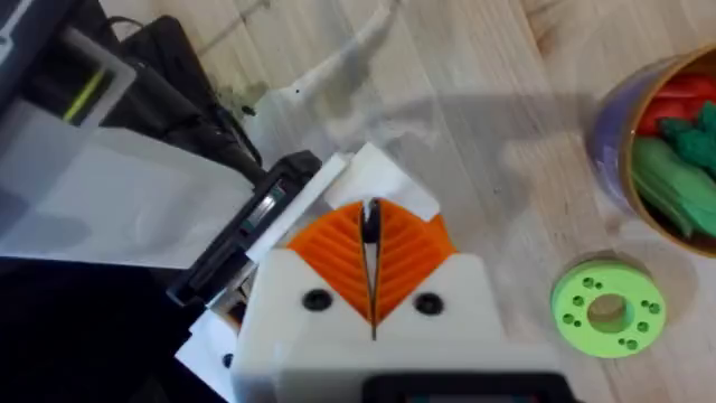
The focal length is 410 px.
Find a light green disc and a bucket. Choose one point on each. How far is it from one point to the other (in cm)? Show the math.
Light green disc: at (615, 336), depth ≈ 35.9 cm
Bucket: at (610, 144), depth ≈ 28.5 cm
Gap in the image plane ≈ 16.7 cm
Depth gap = 35.9 − 28.5 = 7.4 cm
Total distance = √(gap in the image plane² + depth gap²) = √(16.7² + 7.4²) = 18.3 cm
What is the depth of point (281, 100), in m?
0.39
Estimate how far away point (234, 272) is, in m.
0.22
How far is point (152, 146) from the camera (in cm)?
15.8
